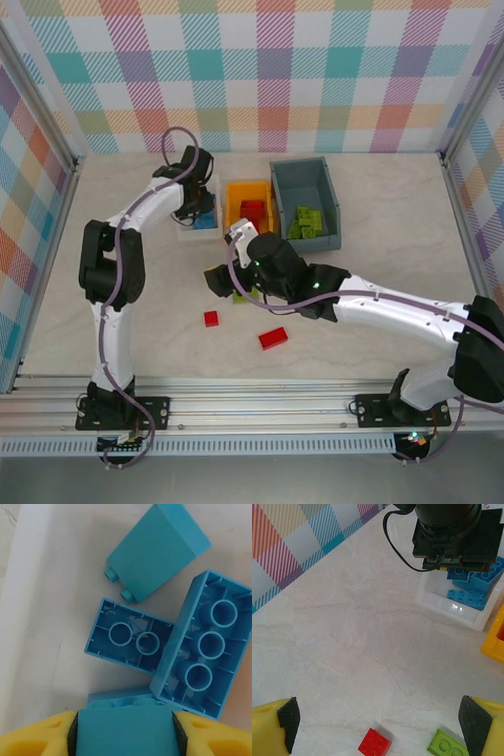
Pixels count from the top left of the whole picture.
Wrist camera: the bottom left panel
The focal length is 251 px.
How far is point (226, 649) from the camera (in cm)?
12.4
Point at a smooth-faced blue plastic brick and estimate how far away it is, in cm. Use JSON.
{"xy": [125, 745], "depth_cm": 7.5}
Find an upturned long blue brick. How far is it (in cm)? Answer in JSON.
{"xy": [208, 646], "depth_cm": 12.1}
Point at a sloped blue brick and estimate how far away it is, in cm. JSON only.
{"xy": [157, 547], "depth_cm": 12.1}
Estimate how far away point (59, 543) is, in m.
0.158
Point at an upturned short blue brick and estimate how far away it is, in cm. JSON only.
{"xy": [128, 639], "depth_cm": 13.2}
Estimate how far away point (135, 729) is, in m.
0.077
